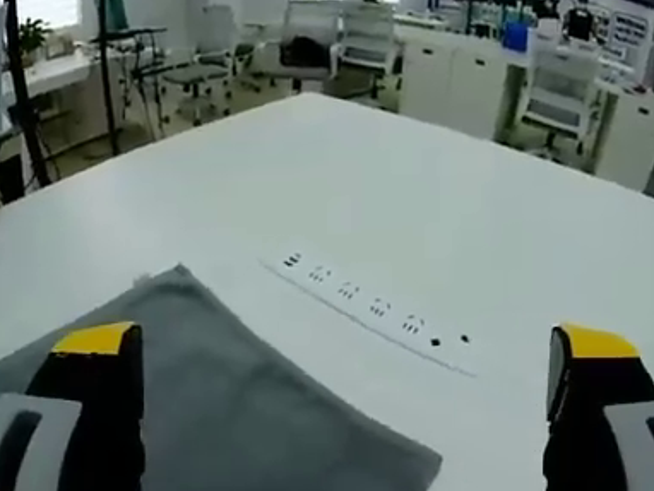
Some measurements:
- Range to the point at (x=377, y=77)? Roughly is fine.
- ~2.67 m
- Checking: how far is the point at (x=353, y=337) from my camera right now? Roughly is fine.
- ~0.37 m
- How much more depth does the point at (x=442, y=101) have than the point at (x=276, y=476)? Roughly is fine.
- ~2.09 m
- Compute the norm of the vector from the point at (x=442, y=101) to the point at (x=57, y=231). Roughly is fine.
- ~2.49 m
- what depth is the point at (x=103, y=288) at
Roughly is fine.
- ~0.39 m
